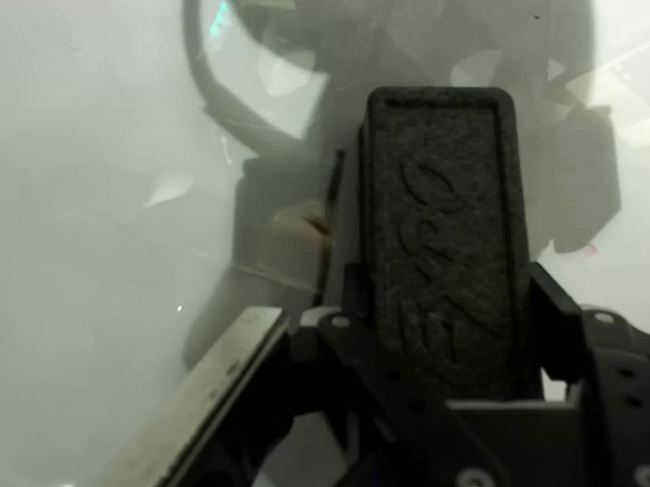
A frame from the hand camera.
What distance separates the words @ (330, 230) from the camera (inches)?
I'd say 7.5 in.

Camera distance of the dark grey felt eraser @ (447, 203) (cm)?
15.9 cm or so.

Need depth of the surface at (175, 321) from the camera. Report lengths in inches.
Depth: 7.2 in.

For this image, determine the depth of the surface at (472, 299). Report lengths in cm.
Its depth is about 14.8 cm.

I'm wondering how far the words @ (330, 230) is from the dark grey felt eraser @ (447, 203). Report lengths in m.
I get 0.050 m.

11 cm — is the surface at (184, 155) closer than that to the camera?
nope

